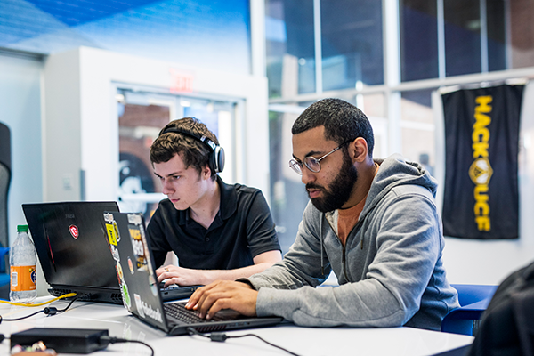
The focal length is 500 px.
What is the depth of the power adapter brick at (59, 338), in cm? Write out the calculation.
Endpoints: (9, 339), (108, 341)
Physical span ≈ 19.8 cm
Span in pixels = √((108 − 9)² + (341 − 339)²) = 99 px
Distance from the camera = focal length × physical span ÷ span in pixels = 500 × 19.8 ÷ 99 = 100.0 cm
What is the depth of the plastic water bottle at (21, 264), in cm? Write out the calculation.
Endpoints: (23, 224), (23, 302)
Physical span ≈ 25.1 cm
Span in pixels = 302 − 224 = 78 px
Distance from the camera = focal length × physical span ÷ span in pixels = 500 × 25.1 ÷ 78 = 160.9 cm
